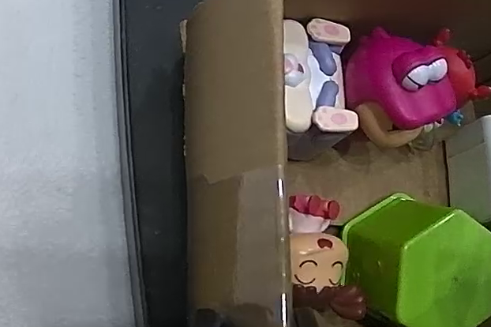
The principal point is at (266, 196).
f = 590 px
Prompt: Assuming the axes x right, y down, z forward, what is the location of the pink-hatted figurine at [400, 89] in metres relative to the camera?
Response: (0.050, -0.032, 0.196)

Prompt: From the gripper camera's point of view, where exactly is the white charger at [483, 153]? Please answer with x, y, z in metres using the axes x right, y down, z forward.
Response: (0.099, -0.012, 0.240)

